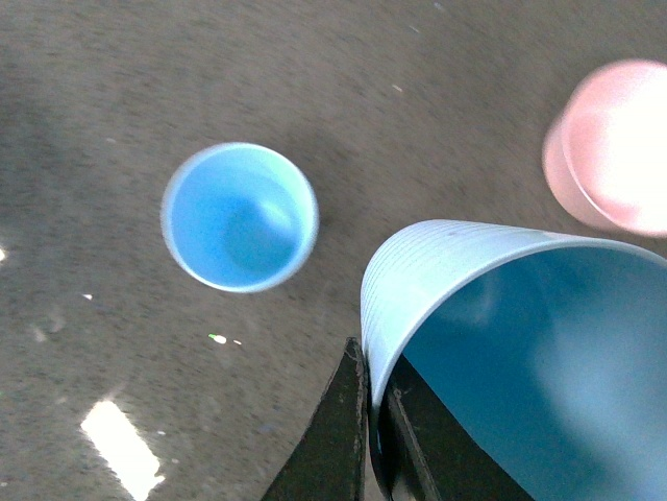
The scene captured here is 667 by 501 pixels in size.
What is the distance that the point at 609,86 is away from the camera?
0.288 meters

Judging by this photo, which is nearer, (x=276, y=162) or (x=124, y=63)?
(x=276, y=162)

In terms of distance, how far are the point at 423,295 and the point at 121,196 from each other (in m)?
0.262

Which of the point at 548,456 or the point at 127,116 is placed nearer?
the point at 548,456

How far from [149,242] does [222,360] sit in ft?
0.308

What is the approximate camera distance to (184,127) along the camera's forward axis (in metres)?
0.291

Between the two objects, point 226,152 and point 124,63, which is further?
point 124,63

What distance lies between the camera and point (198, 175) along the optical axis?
0.217 metres

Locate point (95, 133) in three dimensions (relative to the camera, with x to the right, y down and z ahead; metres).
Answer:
(-0.165, -0.085, 0.286)

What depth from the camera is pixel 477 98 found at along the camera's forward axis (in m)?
0.312

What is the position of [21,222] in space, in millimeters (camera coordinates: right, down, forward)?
(-210, -22, 276)

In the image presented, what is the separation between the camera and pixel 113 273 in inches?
10.90

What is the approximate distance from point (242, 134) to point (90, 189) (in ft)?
0.362

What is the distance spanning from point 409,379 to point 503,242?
0.108ft

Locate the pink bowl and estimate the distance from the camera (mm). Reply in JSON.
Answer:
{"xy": [615, 146], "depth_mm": 315}

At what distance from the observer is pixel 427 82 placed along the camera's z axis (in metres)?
0.310

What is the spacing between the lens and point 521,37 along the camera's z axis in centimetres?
32.1

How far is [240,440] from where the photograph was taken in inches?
10.72
